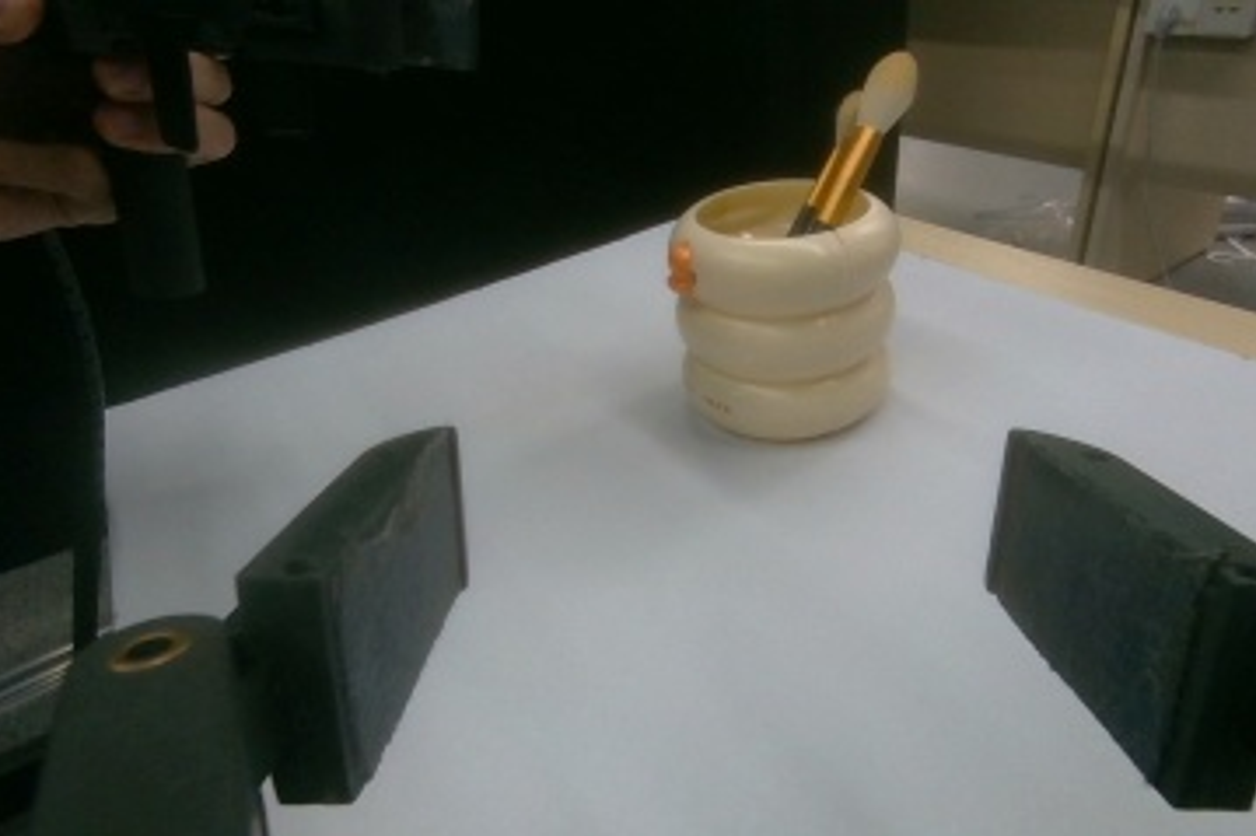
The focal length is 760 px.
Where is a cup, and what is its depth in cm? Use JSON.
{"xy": [785, 295], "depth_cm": 31.4}
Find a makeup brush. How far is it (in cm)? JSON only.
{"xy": [886, 96], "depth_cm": 33.5}
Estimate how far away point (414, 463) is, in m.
0.09
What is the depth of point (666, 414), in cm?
39.5
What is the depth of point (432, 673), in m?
0.27
